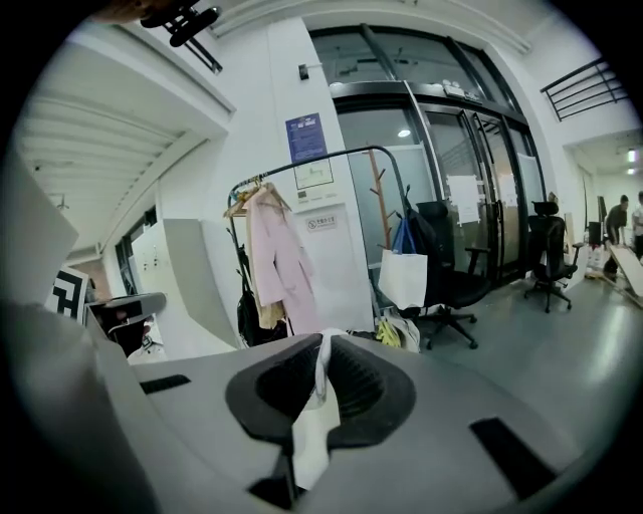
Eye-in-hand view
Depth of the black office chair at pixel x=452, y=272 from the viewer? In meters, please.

Depth: 1.26 meters.

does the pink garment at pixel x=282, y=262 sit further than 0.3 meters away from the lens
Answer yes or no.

yes

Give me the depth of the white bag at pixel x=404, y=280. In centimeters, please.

71 centimeters.

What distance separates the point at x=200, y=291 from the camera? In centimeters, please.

The point at x=200, y=291 sits about 125 centimeters away.

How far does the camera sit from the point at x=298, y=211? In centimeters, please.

Somewhere near 122 centimeters.

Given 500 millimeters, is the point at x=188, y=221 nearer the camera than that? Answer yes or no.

no

